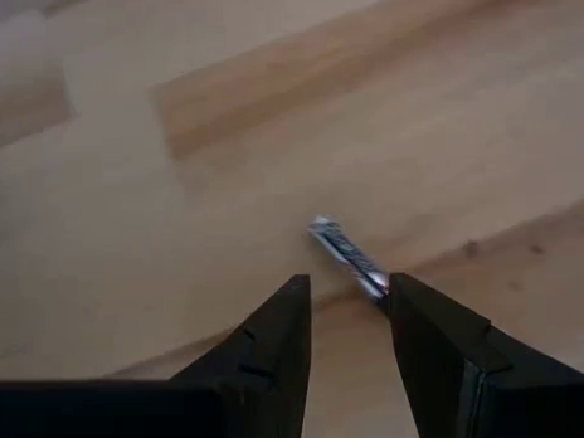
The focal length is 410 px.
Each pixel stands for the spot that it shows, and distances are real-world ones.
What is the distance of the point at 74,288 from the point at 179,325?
0.134 ft

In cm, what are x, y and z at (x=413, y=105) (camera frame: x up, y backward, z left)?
(4.0, -14.2, -4.3)

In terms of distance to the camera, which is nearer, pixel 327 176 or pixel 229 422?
pixel 229 422

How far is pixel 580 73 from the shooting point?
5.42 inches

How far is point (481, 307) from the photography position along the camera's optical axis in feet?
0.445

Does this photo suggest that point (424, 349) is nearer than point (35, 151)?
Yes

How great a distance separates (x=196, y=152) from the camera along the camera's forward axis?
148 mm

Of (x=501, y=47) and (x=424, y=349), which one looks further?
(x=501, y=47)

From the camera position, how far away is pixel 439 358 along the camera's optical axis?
2.85 inches

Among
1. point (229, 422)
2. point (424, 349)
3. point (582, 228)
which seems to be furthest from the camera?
point (582, 228)

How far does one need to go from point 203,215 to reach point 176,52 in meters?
0.062

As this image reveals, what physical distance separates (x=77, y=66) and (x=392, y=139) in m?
0.120

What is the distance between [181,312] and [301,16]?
4.52 inches

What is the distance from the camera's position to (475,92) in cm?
14.1

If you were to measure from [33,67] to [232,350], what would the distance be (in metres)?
0.149

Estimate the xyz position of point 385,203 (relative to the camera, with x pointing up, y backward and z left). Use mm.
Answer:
(5, -141, -33)

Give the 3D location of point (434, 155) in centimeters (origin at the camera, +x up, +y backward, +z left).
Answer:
(2.2, -14.0, -5.0)

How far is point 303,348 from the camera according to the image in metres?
0.085

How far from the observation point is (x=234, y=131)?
0.148 m

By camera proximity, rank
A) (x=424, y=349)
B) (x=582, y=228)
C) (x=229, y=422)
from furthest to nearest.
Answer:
1. (x=582, y=228)
2. (x=424, y=349)
3. (x=229, y=422)

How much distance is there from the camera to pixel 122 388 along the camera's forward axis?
0.115ft

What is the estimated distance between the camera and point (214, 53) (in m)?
0.150

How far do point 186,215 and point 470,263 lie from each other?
0.100m
